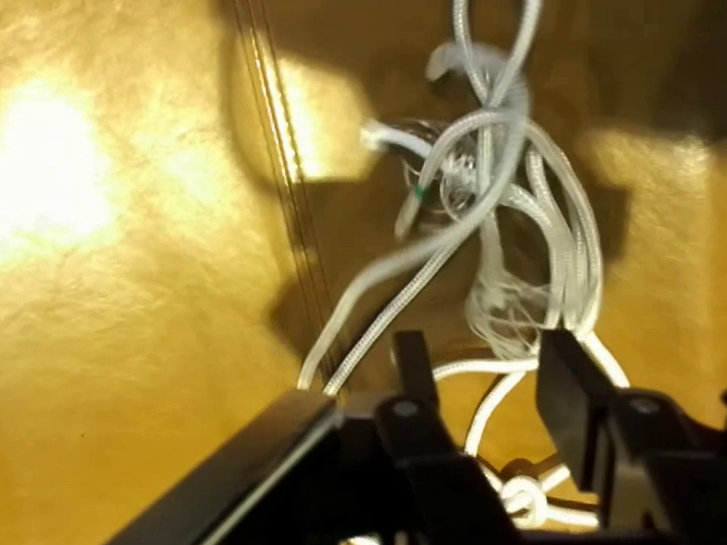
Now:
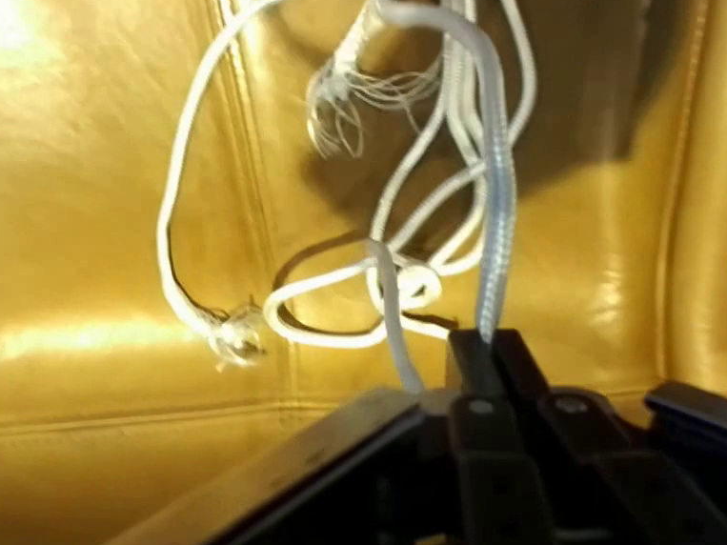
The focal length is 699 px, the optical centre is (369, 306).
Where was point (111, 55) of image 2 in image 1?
[194, 292]
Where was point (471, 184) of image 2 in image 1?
hidden
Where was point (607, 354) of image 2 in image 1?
out of view
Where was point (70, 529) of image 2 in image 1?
out of view
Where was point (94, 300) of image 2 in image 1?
hidden
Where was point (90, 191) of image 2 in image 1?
[170, 423]
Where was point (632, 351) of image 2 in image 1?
out of view
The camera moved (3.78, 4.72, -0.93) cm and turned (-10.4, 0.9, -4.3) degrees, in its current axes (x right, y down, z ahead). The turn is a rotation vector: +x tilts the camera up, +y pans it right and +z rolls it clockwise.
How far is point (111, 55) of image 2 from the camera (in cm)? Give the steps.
In image 1: (194, 292)
Lens distortion: small
Without the rotation = (194, 292) rotated by (10.4, -0.9, 4.3) degrees = (185, 149)
Disparity in y = 149 - 55 = 94 px
Pixels from centre = 149 - 306 = -157 px
Depth = (focal length · move down - pixels from centre · move ahead) / disparity = (699 · 4.72 - (-157) · (-0.93)) / 94 = (3299.28 - 146.01) / 94 = 3153.27 / 94 = 33.5 cm
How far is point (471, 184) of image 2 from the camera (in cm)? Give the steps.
In image 1: hidden, so can't triangulate
Depth ≈ 35.6 cm
